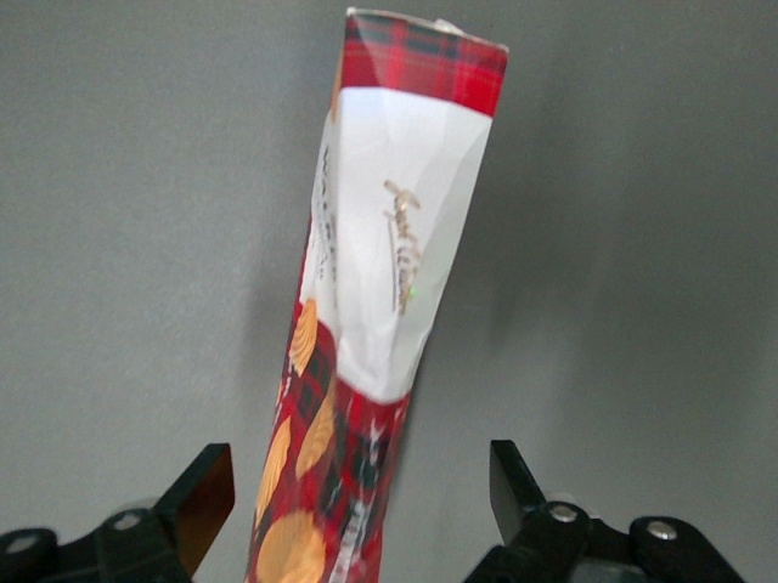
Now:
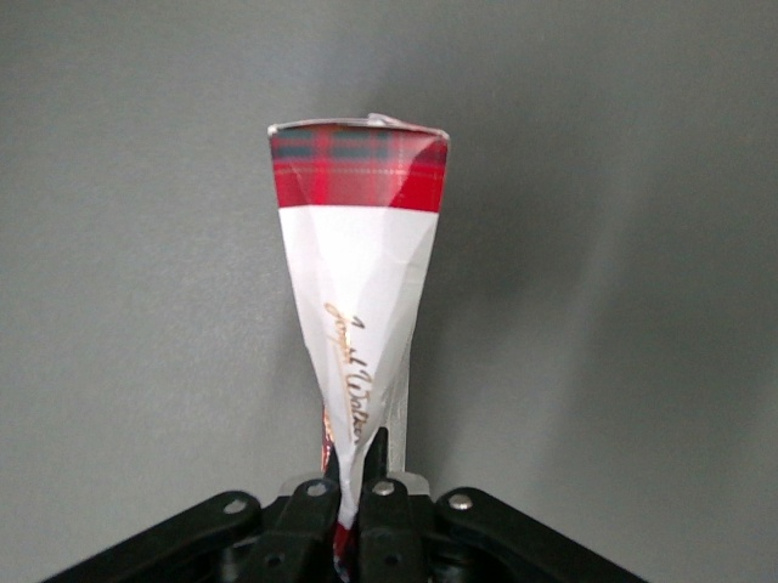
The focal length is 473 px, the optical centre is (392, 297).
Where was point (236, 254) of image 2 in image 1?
[207, 205]
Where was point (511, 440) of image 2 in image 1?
[508, 385]
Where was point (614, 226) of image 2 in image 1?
[600, 153]
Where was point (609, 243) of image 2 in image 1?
[596, 171]
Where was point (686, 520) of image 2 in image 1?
[692, 457]
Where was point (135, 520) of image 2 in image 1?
[123, 493]
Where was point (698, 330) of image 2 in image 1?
[693, 259]
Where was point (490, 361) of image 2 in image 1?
[481, 303]
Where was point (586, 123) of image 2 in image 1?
[564, 45]
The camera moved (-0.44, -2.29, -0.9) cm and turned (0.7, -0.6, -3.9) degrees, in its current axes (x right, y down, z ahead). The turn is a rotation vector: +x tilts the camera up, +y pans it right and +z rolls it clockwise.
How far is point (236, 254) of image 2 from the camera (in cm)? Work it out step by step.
Match in image 1: (207, 205)
Lens distortion: small
Corrected for the turn = (207, 205) rotated by (-0.7, 0.6, 3.9) degrees = (220, 199)
Parallax in y = 199 − 254 = -55 px
Pixels from centre = 199 − 297 = -98 px
Depth = (focal length × move down − pixels from centre × move ahead) / parallax = (473 × (-2.29) − (-98) × (-0.9)) / (-55) = (-1083.17 − 88.2) / (-55) = -1171.37 / (-55) = 21.3 cm
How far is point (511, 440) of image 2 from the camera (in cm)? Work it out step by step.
Match in image 1: (508, 385)
Lens distortion: small
Corrected for the turn = (508, 385) rotated by (-0.7, 0.6, 3.9) degrees = (507, 399)
Parallax in y = 399 − 440 = -41 px
Pixels from centre = 399 − 297 = 102 px
Depth = (focal length × move down − pixels from centre × move ahead) / parallax = (473 × (-2.29) − 102 × (-0.9)) / (-41) = (-1083.17 − (-91.8)) / (-41) = -991.37 / (-41) = 24.2 cm
